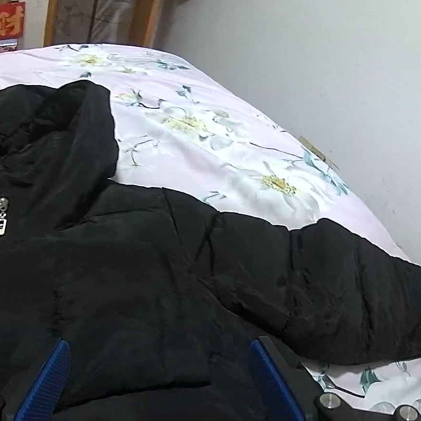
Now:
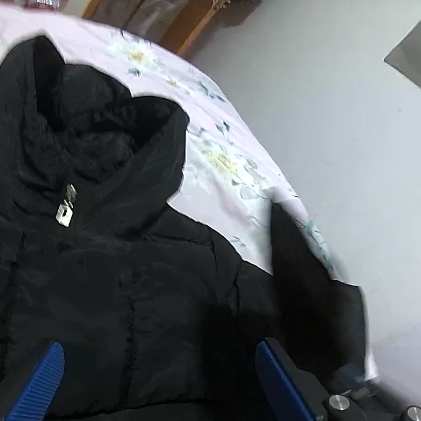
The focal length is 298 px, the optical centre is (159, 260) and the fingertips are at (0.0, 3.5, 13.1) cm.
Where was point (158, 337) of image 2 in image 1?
[88, 320]
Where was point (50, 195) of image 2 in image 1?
out of view
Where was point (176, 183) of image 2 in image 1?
[108, 156]
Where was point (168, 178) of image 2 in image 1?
[92, 154]
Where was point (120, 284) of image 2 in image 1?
[41, 274]
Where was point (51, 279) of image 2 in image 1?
out of view
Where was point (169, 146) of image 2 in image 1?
[87, 123]
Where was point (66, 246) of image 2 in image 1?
out of view
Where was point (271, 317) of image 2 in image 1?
[263, 269]
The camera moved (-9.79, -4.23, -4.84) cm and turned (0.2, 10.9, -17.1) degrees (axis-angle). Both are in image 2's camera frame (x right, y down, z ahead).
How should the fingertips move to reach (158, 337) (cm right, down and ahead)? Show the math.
Match in image 1: (88, 320)
Lens distortion: small
Corrected for the turn = (88, 320) rotated by (-0.2, -10.9, 17.1) degrees = (9, 291)
Parallax in x = 9 - 158 = -149 px
Pixels from centre = 9 - 159 = -150 px
Depth = (focal length * move right - pixels from centre * move ahead) / parallax = (298 * (-9.79) - (-150) * (-4.84)) / (-149) = (-2917.42 - 726) / (-149) = -3643.42 / (-149) = 24.5 cm
Right of the camera ~ -0.1 cm
Down from the camera ~ 6.5 cm
From the fingertips = (right, down, depth) - fingertips = (-0.1, 6.5, 24.5) - (0.0, 3.5, 13.1) = (-0.1, 3.0, 11.4) cm
Would the fingertips close on that exact spot? no
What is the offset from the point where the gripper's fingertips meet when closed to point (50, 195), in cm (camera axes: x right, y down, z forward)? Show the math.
Match in image 1: out of view, so can't triangulate
Depth ~ 27.2 cm
Right of the camera ~ -10.7 cm
Down from the camera ~ -6.4 cm
From the fingertips = (right, down, depth) - fingertips = (-10.7, -6.4, 27.2) - (0.0, 3.5, 13.1) = (-10.7, -9.9, 14.1) cm
Would the fingertips close on that exact spot? no
